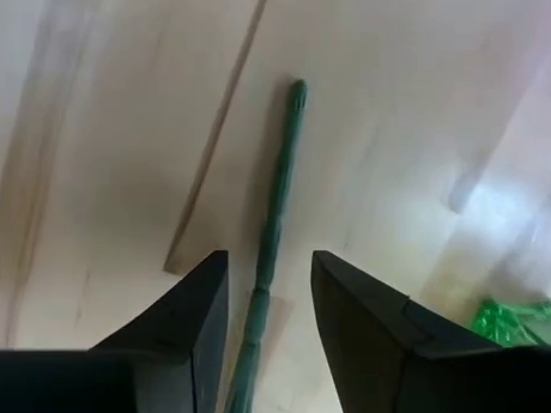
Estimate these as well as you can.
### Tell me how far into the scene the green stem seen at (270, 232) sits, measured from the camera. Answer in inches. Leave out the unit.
4.4

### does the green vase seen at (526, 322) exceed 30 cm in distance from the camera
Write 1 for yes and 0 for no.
0

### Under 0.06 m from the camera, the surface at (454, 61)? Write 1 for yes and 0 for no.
0

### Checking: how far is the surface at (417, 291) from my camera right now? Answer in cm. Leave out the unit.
14.1

